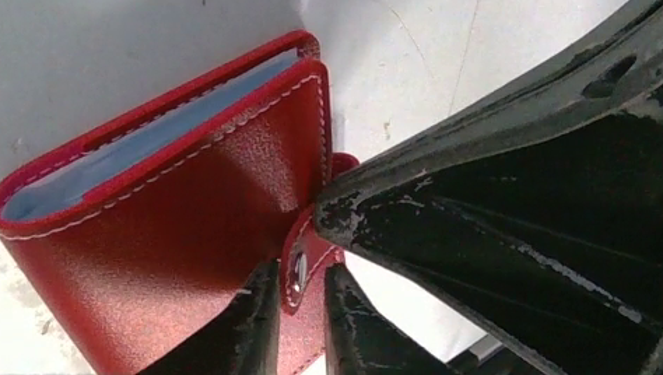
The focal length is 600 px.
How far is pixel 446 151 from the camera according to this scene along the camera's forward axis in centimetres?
12.0

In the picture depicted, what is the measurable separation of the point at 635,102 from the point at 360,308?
56 millimetres

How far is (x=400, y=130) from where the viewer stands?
7.43 inches

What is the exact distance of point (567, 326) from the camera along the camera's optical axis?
0.415 ft

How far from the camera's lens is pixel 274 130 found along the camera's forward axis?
13.1 cm

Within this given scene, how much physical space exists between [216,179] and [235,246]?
0.021 m

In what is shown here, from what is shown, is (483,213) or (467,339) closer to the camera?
(483,213)

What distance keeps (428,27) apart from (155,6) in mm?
84

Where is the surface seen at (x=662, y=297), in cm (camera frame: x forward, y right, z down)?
(10.9, 5.9, 2.0)

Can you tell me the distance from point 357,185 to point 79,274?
0.062m

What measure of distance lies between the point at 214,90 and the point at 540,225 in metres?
0.073

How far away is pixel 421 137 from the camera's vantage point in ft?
0.441

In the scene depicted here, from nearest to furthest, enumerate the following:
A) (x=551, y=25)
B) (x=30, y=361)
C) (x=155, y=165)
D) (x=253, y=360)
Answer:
(x=253, y=360) < (x=155, y=165) < (x=30, y=361) < (x=551, y=25)

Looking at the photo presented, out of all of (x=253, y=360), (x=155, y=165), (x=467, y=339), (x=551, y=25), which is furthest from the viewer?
(x=467, y=339)

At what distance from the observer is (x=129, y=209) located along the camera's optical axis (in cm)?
11.2

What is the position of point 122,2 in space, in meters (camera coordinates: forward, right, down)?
(0.107, -0.038, -0.033)

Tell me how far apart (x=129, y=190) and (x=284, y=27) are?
5.2 centimetres

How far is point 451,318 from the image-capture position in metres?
0.313

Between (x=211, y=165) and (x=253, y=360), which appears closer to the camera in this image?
(x=253, y=360)

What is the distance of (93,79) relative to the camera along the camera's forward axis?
0.111 meters

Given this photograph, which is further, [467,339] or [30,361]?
[467,339]

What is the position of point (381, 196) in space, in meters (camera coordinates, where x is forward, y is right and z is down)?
(0.135, 0.011, 0.002)

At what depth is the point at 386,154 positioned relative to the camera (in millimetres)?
141
